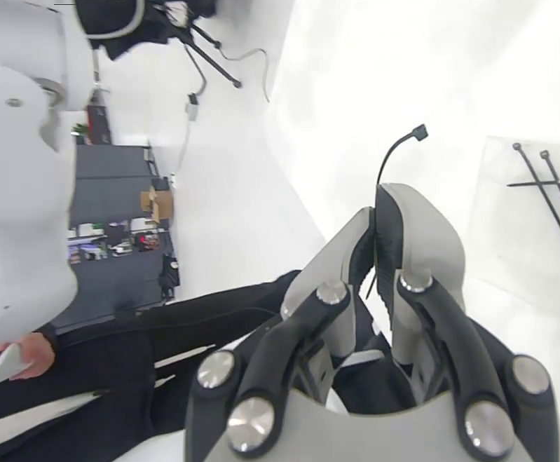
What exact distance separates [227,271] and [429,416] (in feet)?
10.30

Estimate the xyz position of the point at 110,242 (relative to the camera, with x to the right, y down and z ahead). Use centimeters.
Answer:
(-197.6, 9.8, 474.7)

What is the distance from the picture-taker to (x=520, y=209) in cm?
17.5

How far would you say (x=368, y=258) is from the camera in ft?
0.36

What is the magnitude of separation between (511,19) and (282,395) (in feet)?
0.80

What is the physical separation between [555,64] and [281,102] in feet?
1.17

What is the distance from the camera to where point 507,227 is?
185 millimetres

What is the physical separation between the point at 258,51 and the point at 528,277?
2.19 metres

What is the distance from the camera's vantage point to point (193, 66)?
3.22 meters

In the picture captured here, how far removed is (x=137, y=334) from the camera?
2.975 feet

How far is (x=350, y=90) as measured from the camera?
0.32 m

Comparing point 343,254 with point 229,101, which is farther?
point 229,101

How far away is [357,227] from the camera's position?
11.1 centimetres

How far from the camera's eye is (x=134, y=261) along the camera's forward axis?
4.87 metres

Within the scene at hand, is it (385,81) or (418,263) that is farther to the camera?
(385,81)

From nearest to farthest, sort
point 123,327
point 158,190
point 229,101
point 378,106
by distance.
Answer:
1. point 378,106
2. point 123,327
3. point 229,101
4. point 158,190

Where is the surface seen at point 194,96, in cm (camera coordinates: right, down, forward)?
(-76.7, -132.2, 329.1)
